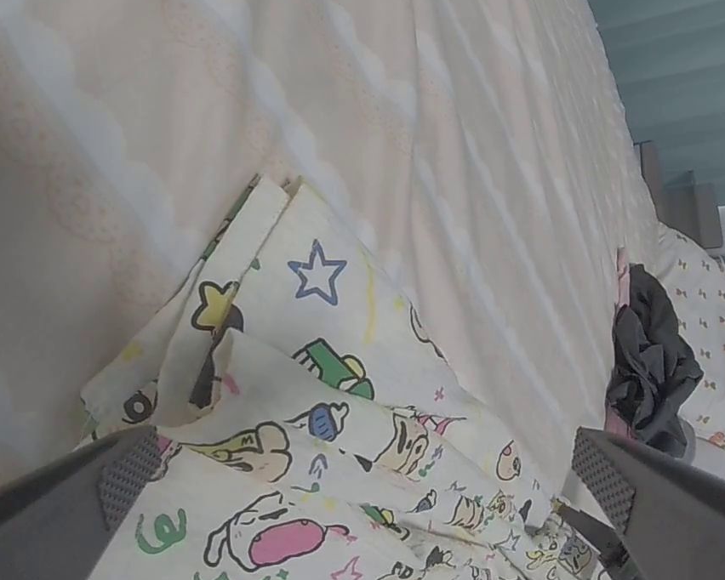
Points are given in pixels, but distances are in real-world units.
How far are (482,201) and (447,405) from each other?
0.166m

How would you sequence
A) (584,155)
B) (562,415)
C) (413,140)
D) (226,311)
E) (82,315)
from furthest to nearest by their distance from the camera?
(584,155) > (562,415) > (413,140) > (226,311) > (82,315)

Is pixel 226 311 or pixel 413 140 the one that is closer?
pixel 226 311

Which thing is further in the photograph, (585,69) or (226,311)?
(585,69)

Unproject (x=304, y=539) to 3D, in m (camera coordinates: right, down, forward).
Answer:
(-0.023, 0.100, 0.166)

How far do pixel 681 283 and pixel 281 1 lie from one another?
1450mm

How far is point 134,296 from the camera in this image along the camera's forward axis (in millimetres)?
136

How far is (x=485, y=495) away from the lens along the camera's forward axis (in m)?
0.285

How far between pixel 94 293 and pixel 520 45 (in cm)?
49.0

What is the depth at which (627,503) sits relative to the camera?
0.077 m

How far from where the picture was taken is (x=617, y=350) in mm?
709

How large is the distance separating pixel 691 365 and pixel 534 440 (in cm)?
54.2

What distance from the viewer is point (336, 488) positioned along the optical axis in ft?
0.572

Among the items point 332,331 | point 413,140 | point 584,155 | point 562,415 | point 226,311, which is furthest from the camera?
point 584,155

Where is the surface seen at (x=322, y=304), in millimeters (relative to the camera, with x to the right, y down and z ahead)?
(-16, 6, 176)

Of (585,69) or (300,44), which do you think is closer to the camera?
(300,44)

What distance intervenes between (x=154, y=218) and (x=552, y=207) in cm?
43.8

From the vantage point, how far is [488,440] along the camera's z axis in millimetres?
312

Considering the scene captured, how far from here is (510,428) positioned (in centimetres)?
36.0

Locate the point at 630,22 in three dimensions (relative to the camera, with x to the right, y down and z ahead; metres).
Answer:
(0.876, -0.835, 1.119)

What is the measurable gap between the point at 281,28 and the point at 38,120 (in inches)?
4.59

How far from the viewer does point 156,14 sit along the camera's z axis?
5.29 inches

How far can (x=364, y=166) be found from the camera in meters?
0.220
